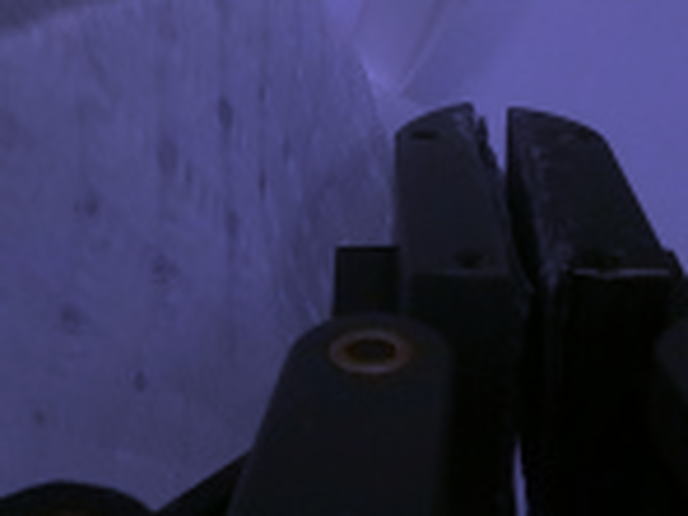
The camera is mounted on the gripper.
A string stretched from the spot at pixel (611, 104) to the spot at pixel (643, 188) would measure 1.4 centimeters.
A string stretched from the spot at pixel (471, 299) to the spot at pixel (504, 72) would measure 7.4 centimeters.
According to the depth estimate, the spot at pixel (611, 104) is 14.9 centimeters from the camera.
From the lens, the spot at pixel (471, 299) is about 7.9 centimeters away.
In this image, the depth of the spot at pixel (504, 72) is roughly 14.5 centimeters.
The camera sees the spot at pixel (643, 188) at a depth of 14.6 centimeters.
